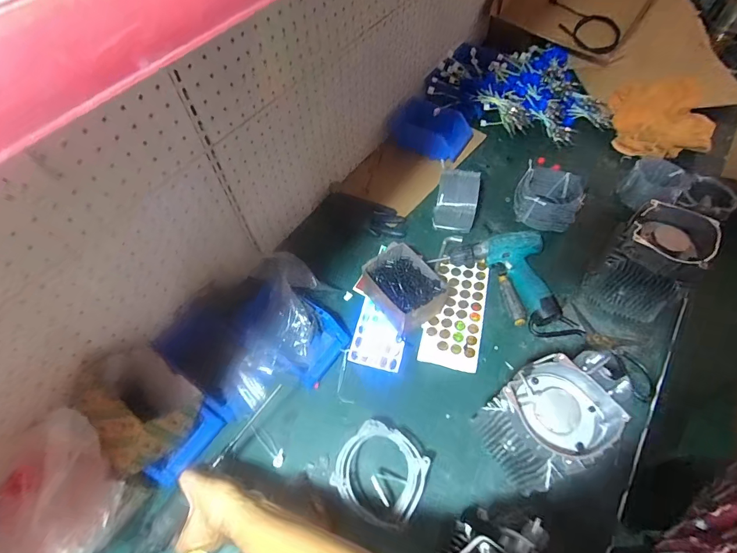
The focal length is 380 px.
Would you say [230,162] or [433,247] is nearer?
[230,162]

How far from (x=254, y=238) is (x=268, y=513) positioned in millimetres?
487

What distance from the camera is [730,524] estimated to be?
0.789 ft

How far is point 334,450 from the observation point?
25.69 inches

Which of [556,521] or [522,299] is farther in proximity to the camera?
[522,299]

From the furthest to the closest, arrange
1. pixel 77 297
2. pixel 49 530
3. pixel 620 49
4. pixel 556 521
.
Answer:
pixel 620 49 → pixel 556 521 → pixel 77 297 → pixel 49 530

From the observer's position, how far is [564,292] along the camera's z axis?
0.799m

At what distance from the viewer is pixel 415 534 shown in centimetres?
57.3

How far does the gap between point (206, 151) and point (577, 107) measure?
982mm

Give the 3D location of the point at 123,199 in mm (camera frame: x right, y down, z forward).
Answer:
(-320, -102, 498)

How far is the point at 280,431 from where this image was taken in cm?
65.7

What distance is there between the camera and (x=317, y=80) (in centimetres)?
69.4

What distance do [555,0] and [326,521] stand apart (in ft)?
4.861

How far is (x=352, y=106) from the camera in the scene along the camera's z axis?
2.689 ft

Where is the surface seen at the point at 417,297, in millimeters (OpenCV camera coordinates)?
(88, 37, 696)

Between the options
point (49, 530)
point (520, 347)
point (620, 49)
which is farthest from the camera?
point (620, 49)

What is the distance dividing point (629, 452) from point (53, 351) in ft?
2.850

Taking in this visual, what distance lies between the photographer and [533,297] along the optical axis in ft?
2.444

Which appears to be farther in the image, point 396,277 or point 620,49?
point 620,49

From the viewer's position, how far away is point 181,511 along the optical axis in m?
0.536

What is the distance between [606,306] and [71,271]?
861mm

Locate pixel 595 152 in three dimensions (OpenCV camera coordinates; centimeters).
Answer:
(58.9, -32.2, 99.5)

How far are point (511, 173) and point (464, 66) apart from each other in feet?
1.027
